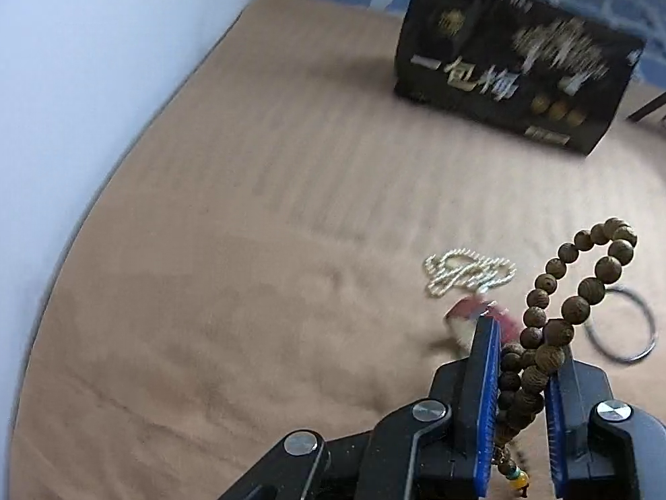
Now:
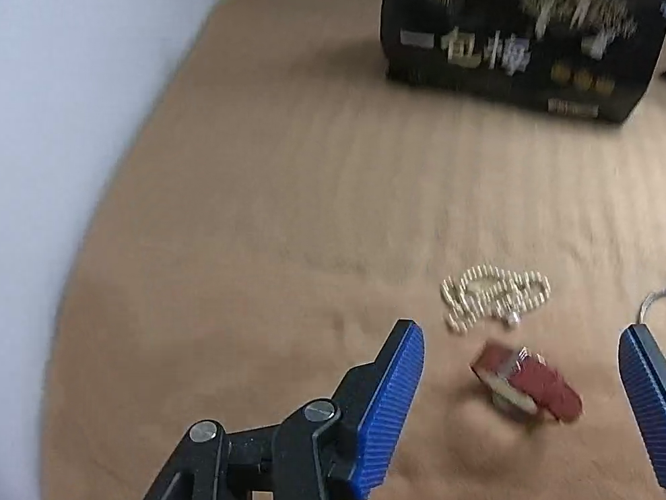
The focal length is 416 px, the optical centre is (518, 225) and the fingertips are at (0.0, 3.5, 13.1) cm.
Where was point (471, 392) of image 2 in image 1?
[441, 345]
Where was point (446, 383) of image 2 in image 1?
[420, 335]
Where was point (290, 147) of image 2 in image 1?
[306, 135]
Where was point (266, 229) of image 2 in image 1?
[277, 197]
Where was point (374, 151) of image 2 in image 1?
[378, 149]
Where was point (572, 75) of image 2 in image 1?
[549, 106]
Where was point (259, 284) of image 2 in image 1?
[269, 238]
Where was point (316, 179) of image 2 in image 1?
[327, 164]
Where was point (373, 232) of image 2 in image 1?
[372, 212]
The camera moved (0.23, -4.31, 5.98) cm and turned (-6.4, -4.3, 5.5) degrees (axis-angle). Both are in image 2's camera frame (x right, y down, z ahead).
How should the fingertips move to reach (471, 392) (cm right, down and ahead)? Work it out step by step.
Match in image 1: (441, 345)
Lens distortion: small
Corrected for the turn = (441, 345) rotated by (6.4, 4.3, -5.5) degrees = (484, 300)
Parallax in y = 300 − 392 = -92 px
Pixels from centre = 300 − 225 = 75 px
Depth = (focal length × move down − pixels from centre × move ahead) / parallax = (416 × (-4.31) − 75 × 5.98) / (-92) = (-1792.96 − 448.5) / (-92) = -2241.46 / (-92) = 24.4 cm
Right of the camera ≈ -2.9 cm
Down from the camera ≈ 10.4 cm
Offset = (right, down, depth) − fingertips = (-2.9, 10.4, 24.4) − (0.0, 3.5, 13.1) = (-2.9, 6.9, 11.3) cm
Between the fingers? no
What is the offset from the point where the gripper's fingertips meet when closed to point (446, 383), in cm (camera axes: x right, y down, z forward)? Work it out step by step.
Match in image 1: (420, 335)
Lens distortion: small
Corrected for the turn = (420, 335) rotated by (6.4, 4.3, -5.5) degrees = (463, 292)
Parallax in y = 292 − 383 = -91 px
Pixels from centre = 292 − 225 = 67 px
Depth = (focal length × move down − pixels from centre × move ahead) / parallax = (416 × (-4.31) − 67 × 5.98) / (-91) = (-1792.96 − 400.66) / (-91) = -2193.62 / (-91) = 24.1 cm
Right of the camera ≈ -4.5 cm
Down from the camera ≈ 9.8 cm
Offset = (right, down, depth) − fingertips = (-4.5, 9.8, 24.1) − (0.0, 3.5, 13.1) = (-4.5, 6.3, 11.0) cm
Between the fingers? no
